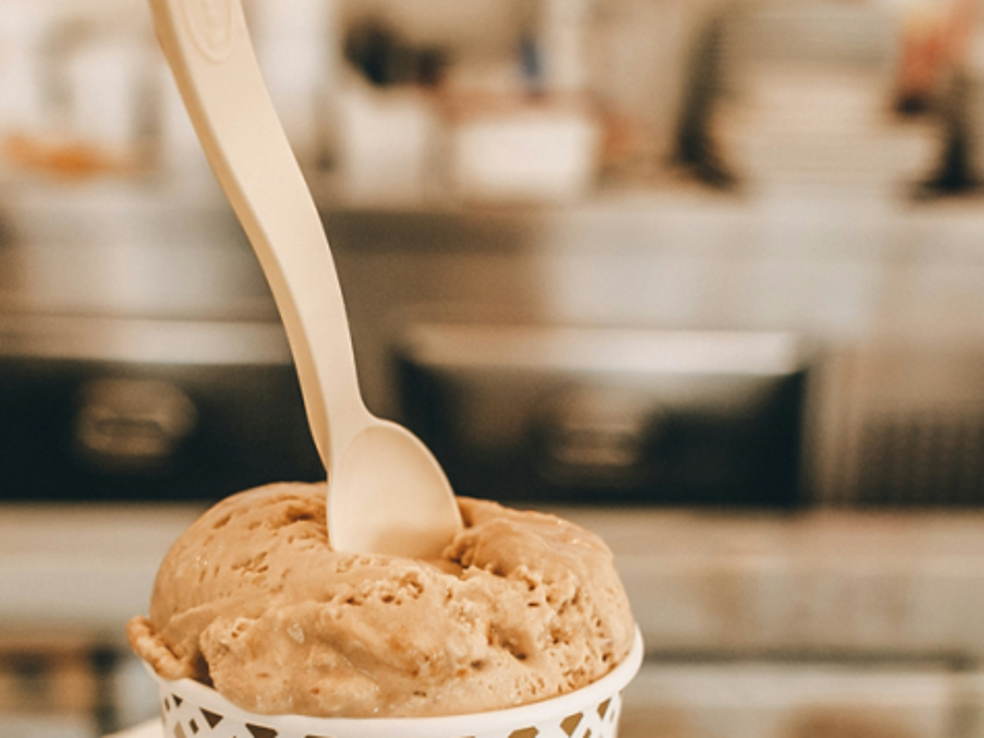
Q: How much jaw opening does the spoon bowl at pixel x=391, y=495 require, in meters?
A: 0.023 meters
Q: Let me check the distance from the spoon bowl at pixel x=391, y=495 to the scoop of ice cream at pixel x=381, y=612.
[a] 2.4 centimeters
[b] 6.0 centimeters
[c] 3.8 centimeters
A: c
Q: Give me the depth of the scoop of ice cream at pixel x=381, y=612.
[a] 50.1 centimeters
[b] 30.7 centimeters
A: b
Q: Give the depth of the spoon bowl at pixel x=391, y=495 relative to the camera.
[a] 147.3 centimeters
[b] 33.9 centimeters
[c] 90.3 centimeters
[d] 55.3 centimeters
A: b
